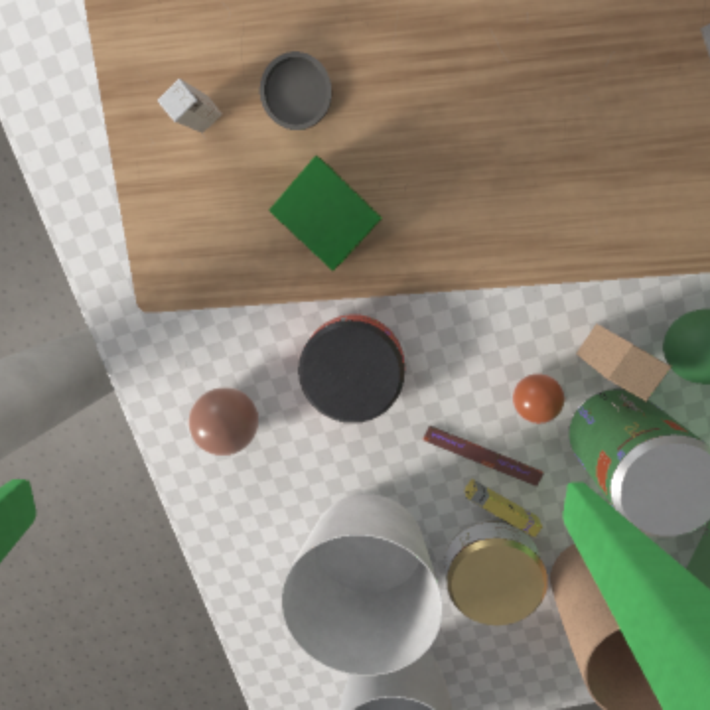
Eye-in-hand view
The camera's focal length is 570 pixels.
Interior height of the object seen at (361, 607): 8.5 cm
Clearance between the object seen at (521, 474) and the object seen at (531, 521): 1.7 cm
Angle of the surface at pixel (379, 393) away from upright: 89 degrees
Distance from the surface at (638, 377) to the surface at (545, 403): 7.0 cm
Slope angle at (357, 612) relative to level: 82 degrees
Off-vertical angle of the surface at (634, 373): 90 degrees
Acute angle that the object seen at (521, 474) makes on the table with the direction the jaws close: 21 degrees
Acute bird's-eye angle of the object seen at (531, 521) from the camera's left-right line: 30 degrees
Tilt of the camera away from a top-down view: 15 degrees
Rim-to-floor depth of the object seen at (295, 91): 0.7 cm
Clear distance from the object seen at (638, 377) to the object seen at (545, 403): 2.6 cm
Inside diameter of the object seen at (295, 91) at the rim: 4.7 cm
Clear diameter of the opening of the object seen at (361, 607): 12.3 cm
